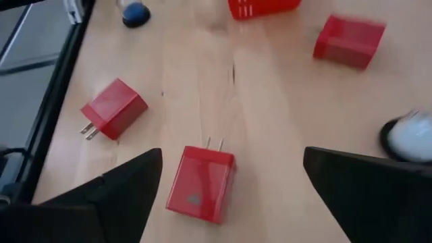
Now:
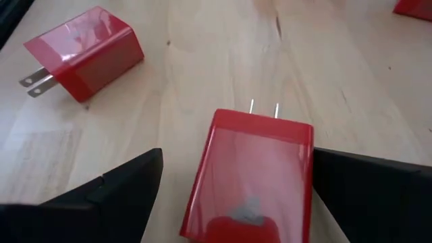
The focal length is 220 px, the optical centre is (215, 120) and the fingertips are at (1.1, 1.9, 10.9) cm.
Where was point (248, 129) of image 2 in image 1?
[201, 157]
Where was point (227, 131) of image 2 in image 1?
[190, 159]
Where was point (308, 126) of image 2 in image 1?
[230, 155]
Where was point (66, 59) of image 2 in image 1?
[103, 118]
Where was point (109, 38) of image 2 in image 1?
[125, 103]
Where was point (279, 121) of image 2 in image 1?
[217, 153]
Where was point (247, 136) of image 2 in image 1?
[200, 161]
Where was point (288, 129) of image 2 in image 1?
[221, 157]
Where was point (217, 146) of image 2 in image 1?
[184, 167]
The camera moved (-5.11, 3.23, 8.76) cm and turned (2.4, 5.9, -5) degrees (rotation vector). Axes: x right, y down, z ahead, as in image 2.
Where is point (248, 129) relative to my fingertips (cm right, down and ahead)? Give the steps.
In image 1: (201, 157)
Lens distortion: small
Corrected for the turn = (201, 157) rotated by (-2.4, -5.9, 5) degrees = (174, 165)
Parallax in x = 174 − 248 = -74 px
Pixels from centre = 174 − 215 = -41 px
Depth = (focal length × move right − pixels from centre × move ahead) / parallax = (220 × (-5.11) − (-41) × 8.76) / (-74) = (-1124.2 − (-359.16)) / (-74) = -765.04 / (-74) = 10.3 cm
Right of the camera = (x − centre x) × depth / focal length = (248 − 215) × 10.3 / 220 = 1.5 cm
Down from the camera = (y − centre y) × depth / focal length = (129 − 120) × 10.3 / 220 = 0.4 cm
Offset = (right, down, depth) − fingertips = (1.5, 0.4, 10.3) − (1.1, 1.9, 10.9) = (0.4, -1.5, -0.6) cm
Between the fingers? maybe
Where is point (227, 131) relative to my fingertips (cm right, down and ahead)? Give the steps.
In image 1: (190, 159)
Lens distortion: small
Corrected for the turn = (190, 159) rotated by (-2.4, -5.9, 5) degrees = (163, 166)
Parallax in x = 163 − 227 = -64 px
Pixels from centre = 163 − 215 = -52 px
Depth = (focal length × move right − pixels from centre × move ahead) / parallax = (220 × (-5.11) − (-52) × 8.76) / (-64) = (-1124.2 − (-455.52)) / (-64) = -668.68 / (-64) = 10.4 cm
Right of the camera = (x − centre x) × depth / focal length = (227 − 215) × 10.4 / 220 = 0.6 cm
Down from the camera = (y − centre y) × depth / focal length = (131 − 120) × 10.4 / 220 = 0.5 cm
Offset = (right, down, depth) − fingertips = (0.6, 0.5, 10.4) − (1.1, 1.9, 10.9) = (-0.5, -1.4, -0.5) cm
Between the fingers? maybe
